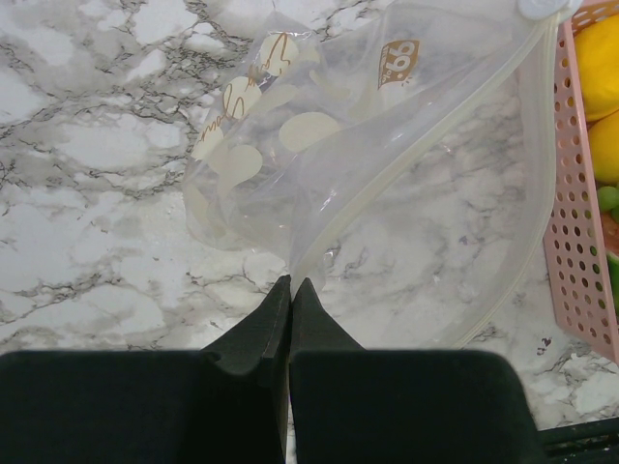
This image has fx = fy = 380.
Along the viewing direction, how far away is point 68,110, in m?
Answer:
0.345 metres
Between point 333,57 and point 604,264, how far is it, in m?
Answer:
0.286 metres
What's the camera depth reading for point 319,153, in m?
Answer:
0.342 metres
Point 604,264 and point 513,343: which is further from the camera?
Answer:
point 513,343
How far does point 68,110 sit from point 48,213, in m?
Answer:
0.097 metres
